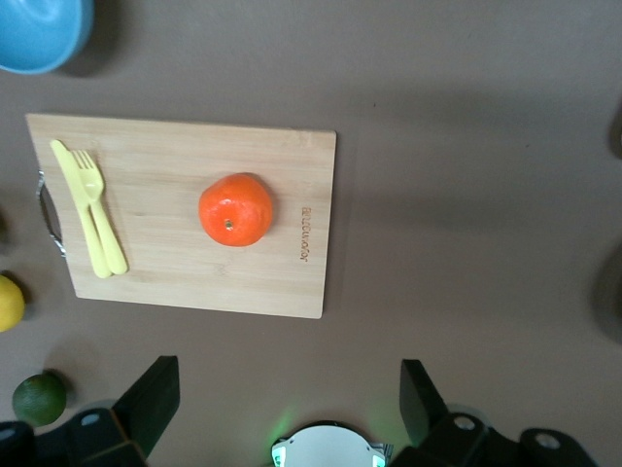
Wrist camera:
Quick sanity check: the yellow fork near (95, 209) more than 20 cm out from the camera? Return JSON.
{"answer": true}
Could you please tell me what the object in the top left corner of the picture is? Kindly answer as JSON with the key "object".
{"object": "blue bowl"}
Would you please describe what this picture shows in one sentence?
The picture looks down on a grey surface with a wooden cutting board holding a yellow knife, a yellow fork and a round red-orange tomato-like item, with part of a blue bowl, a yellow object and a green fruit at the left and black gripper parts along the bottom.
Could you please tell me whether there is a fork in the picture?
Yes, there is a yellow fork in the picture.
